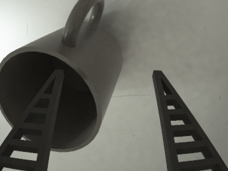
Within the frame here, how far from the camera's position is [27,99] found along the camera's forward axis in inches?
6.77

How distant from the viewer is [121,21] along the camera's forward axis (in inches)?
7.82

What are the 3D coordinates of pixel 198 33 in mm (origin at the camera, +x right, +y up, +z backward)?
(85, 50, -191)

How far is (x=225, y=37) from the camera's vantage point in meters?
0.19

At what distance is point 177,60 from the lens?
206 millimetres

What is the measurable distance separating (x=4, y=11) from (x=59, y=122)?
0.489ft

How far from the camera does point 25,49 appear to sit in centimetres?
11.6

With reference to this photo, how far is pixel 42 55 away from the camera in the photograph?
0.20m

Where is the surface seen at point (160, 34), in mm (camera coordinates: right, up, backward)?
(46, 50, -198)

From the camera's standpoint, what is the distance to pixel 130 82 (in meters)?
0.23

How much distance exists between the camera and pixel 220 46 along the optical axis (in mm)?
192

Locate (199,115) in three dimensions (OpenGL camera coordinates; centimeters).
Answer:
(10.0, -3.8, -23.0)

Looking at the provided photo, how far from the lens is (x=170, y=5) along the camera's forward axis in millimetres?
184
